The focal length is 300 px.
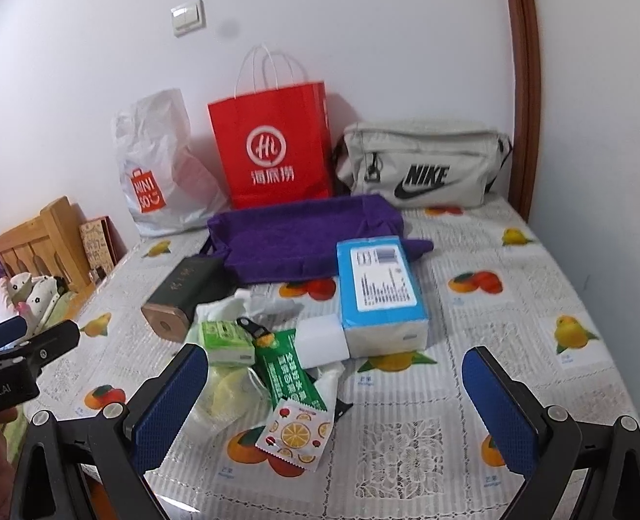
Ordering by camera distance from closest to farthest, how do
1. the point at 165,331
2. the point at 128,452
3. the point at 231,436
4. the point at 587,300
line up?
the point at 128,452, the point at 231,436, the point at 165,331, the point at 587,300

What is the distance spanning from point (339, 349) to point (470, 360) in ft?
0.635

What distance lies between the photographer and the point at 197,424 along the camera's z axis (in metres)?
0.272

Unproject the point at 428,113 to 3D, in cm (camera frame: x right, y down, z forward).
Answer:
(25.3, -34.9, 61.8)

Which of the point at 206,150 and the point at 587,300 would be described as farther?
the point at 206,150

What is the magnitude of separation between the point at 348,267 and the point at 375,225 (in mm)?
166

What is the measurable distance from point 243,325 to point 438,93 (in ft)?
2.108

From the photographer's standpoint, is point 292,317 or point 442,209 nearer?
point 292,317

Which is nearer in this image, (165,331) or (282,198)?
(165,331)

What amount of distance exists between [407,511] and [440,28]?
2.737 feet

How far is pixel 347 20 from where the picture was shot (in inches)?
20.21

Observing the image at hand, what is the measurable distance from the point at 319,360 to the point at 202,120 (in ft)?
2.187

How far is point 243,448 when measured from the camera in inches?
9.74

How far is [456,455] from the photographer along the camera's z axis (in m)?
0.208

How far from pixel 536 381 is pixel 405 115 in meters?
0.612

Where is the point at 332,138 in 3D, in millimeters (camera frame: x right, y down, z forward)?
(29, -288, 673)

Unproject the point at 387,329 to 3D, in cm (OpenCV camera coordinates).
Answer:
(6.9, 7.1, 29.6)

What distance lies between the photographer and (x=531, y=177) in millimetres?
610

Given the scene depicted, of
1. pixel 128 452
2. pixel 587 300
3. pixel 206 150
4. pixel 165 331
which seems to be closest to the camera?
pixel 128 452

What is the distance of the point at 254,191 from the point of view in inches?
25.33

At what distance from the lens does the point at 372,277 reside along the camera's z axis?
0.348 metres

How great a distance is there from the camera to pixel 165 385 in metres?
0.079

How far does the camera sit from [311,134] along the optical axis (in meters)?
0.557
